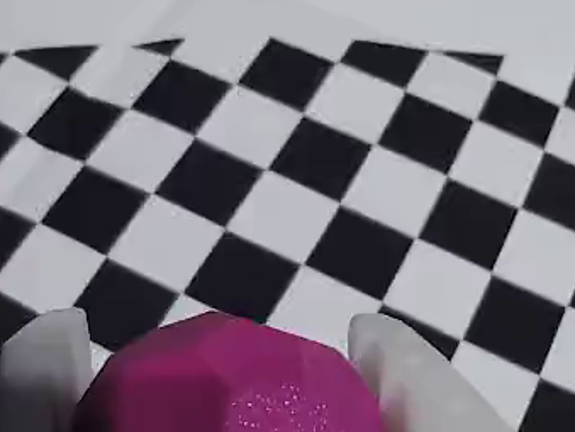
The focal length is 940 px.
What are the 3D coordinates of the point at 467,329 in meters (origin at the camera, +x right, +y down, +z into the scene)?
(0.041, 0.026, 0.207)

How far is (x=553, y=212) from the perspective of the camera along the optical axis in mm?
225

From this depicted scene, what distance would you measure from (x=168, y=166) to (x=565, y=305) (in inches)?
4.03

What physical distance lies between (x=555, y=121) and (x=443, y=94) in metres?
0.03

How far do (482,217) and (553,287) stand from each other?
2.5 centimetres

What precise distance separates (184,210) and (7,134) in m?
0.05

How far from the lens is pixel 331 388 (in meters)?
0.09

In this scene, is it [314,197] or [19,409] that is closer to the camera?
[19,409]

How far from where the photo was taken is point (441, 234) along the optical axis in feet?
0.72

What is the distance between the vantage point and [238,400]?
8.6 cm

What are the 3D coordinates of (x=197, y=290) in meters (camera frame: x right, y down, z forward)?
(-0.020, 0.017, 0.210)

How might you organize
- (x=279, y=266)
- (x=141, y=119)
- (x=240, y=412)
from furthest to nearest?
(x=141, y=119) > (x=279, y=266) > (x=240, y=412)

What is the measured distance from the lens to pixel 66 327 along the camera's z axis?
0.349ft

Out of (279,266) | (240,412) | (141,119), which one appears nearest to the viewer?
(240,412)

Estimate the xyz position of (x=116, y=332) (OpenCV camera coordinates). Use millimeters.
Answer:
(-38, 26, 204)

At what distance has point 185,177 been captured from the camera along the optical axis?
227 millimetres

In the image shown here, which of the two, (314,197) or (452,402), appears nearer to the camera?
(452,402)

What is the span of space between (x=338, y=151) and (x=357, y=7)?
0.173 ft

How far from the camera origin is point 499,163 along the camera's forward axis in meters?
0.23

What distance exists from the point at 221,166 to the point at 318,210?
27 mm

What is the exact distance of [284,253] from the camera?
0.710 ft

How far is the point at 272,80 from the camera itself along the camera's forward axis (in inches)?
9.66

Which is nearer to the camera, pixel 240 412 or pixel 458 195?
pixel 240 412
